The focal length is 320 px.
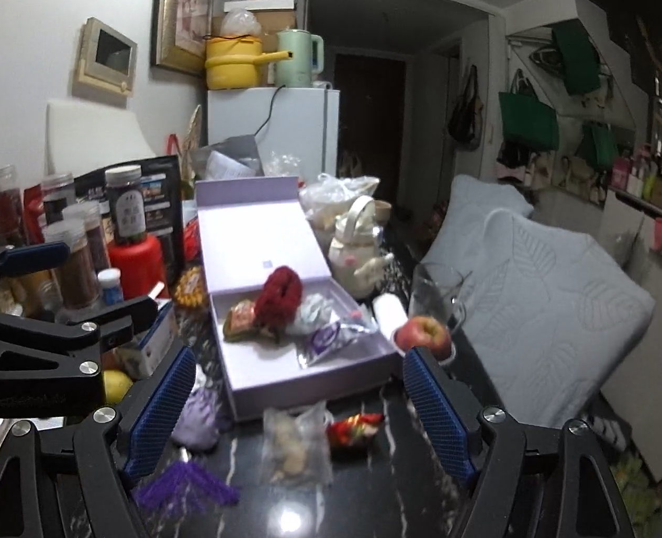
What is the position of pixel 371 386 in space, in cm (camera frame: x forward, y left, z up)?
(42.8, -5.8, -16.3)

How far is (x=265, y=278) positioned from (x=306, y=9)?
1763mm

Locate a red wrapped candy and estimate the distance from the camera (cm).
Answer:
[352,428], 31.7 cm

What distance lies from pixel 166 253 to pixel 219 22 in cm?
115.2

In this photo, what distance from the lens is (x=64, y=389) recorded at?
0.073m

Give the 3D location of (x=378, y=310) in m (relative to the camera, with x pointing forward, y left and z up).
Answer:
(0.568, -0.085, -0.073)

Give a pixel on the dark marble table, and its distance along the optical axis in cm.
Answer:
(358, 519), 25.2 cm

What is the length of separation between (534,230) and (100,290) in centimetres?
79.2

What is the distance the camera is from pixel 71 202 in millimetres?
364

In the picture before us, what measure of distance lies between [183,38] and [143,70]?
0.262 m

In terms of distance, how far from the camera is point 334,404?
1.308 ft

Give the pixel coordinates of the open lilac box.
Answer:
[306, 373]

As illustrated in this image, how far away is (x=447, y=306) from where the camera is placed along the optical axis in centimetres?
49.6

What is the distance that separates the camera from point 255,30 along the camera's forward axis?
91.4 centimetres

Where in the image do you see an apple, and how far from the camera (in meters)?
(421,333), 0.413 meters

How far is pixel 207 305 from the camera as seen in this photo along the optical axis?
536 millimetres

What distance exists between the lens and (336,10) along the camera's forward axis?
6.677 ft

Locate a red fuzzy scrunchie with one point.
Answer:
(279, 296)

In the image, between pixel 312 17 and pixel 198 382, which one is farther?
pixel 312 17

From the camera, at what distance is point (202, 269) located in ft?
1.865

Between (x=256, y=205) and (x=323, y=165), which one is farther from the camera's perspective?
(x=323, y=165)

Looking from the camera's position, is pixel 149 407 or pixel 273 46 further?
pixel 273 46
